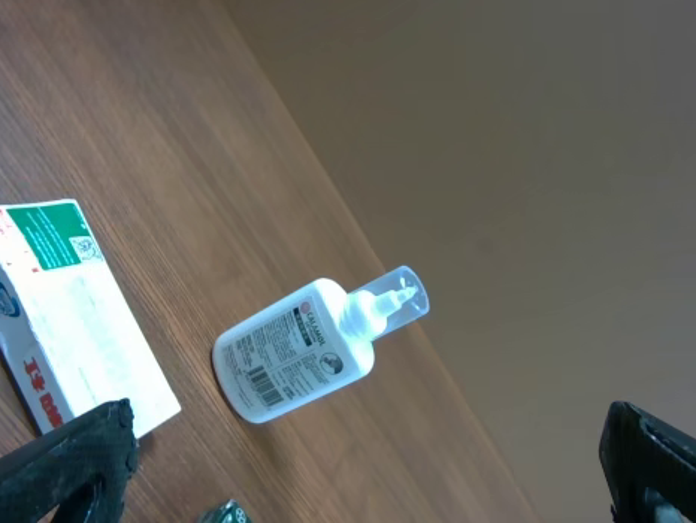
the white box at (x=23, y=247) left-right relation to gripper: Left
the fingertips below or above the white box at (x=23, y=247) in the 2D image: Below
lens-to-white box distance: 0.21 metres
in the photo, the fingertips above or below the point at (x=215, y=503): Above
